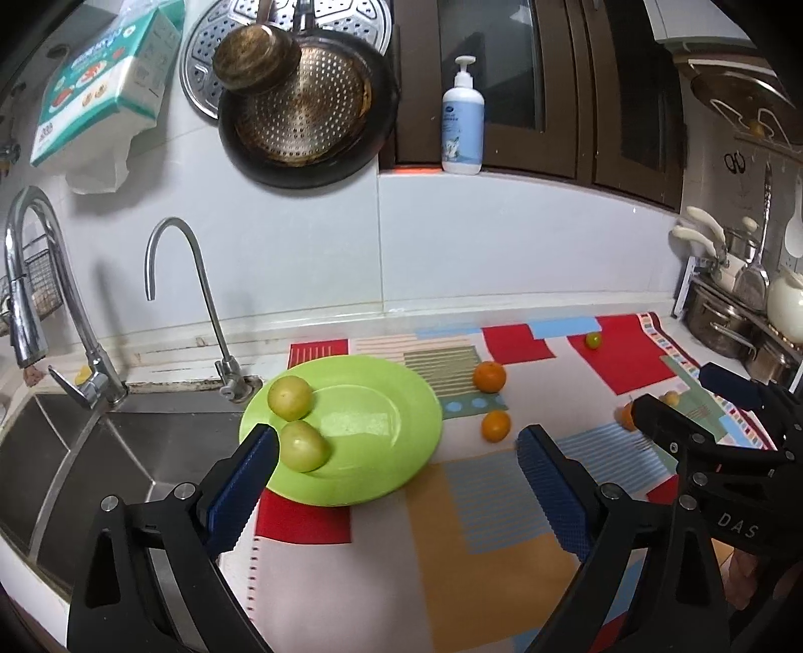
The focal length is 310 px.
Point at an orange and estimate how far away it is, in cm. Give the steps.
Location: (489, 377)
Edge pixels: (489, 361), (489, 393)
Size in the image = 393 − 361 = 32 px
Physical size ≈ 3.8 cm
Distance = focal length × physical size / size in the image = 310 × 3.8 / 32 = 36.8 cm
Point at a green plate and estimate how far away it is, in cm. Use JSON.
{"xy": [380, 418], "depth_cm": 33.1}
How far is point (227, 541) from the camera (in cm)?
6.3
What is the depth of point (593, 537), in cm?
5.5
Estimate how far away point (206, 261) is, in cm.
38.1
